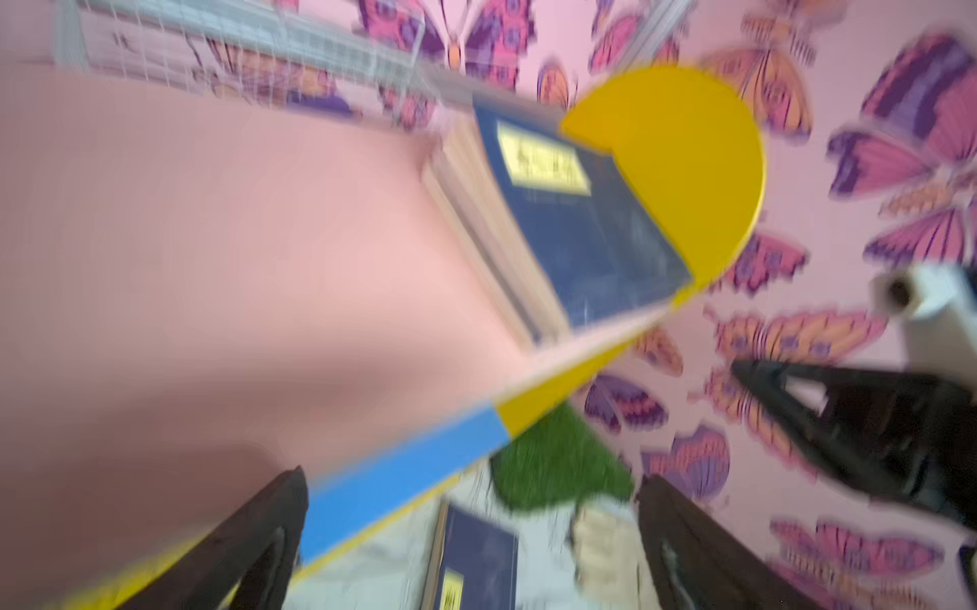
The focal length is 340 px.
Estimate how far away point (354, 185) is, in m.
0.187
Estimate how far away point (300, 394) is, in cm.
11.3
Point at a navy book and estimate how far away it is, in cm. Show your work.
Position in the image: (612, 265)
Endpoints: (539, 126), (635, 309)
Span in the image = √((635 - 539)² + (309 - 126)²) = 207 px
Real span ≈ 12.6 cm
Depth = focal length · real span / span in the image = 340 · 12.6 / 207 = 20.7 cm
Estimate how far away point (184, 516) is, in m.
0.084
